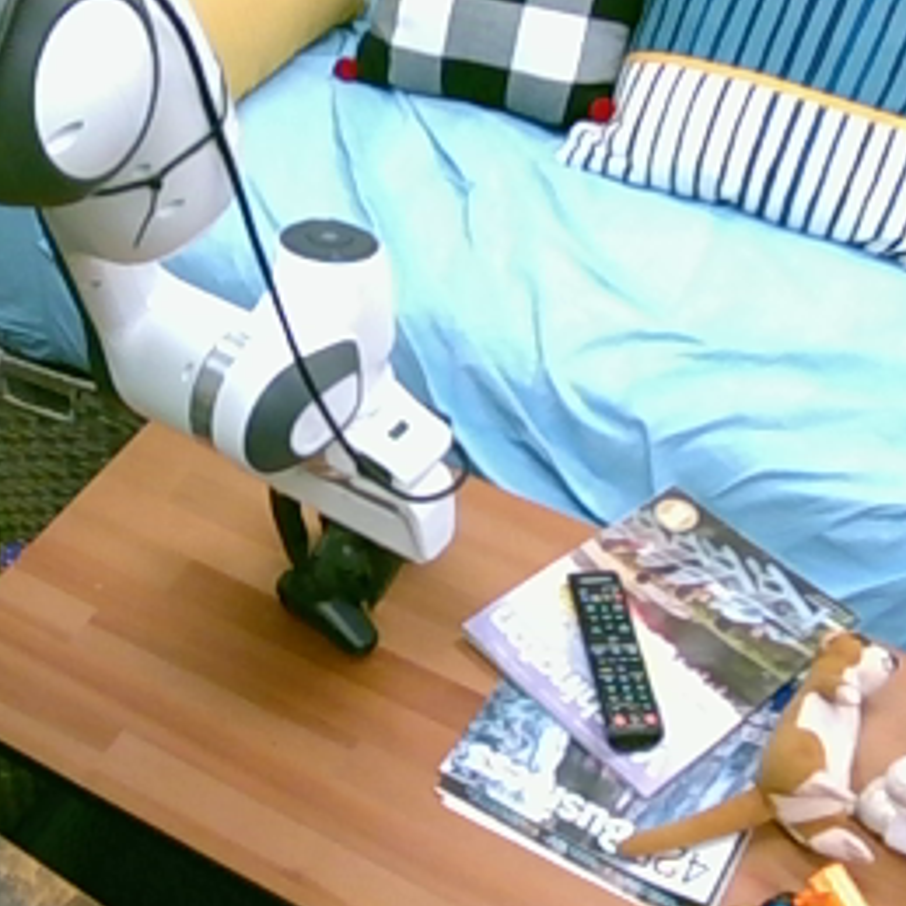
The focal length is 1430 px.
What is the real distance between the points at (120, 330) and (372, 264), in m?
0.174
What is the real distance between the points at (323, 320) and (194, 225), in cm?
21.3
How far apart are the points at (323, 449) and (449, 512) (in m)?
0.162
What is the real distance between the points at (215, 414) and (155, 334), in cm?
7.0
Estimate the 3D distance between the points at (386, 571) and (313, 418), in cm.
24.9
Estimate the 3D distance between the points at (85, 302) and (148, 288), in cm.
4.5
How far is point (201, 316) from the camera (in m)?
0.954
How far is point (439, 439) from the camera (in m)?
1.040
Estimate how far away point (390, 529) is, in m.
1.087
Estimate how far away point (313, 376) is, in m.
0.919
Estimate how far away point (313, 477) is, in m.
1.114
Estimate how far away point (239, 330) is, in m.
0.941
